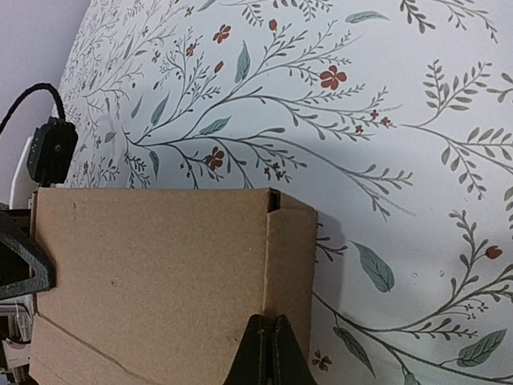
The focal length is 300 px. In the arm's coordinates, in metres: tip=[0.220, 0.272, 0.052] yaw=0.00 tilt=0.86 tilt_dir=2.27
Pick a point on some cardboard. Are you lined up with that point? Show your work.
Cardboard: at (165, 271)
Spot straight below the gripper: (268, 327)
Offset right in the picture ≈ -0.043 m
Offset up in the picture ≈ 0.017 m
Picture right, in the arm's axes = (cos(yaw), sin(yaw)) = (cos(0.00), sin(0.00)) = (1.000, 0.000)
Picture up, in the arm's axes = (-sin(yaw), cos(yaw)) = (0.000, 1.000)
Move = offset right × picture right + offset up × picture up = -0.043 × (1.000, 0.000) + 0.017 × (0.000, 1.000) = (-0.043, 0.017) m
Goal = tip + move = (0.220, 0.272) + (-0.043, 0.017) = (0.177, 0.289) m
Length of the move = √((-0.043)² + 0.017²) = 0.046 m
Lined up (within 0.02 m)? 0.046 ≥ 0.02, so no
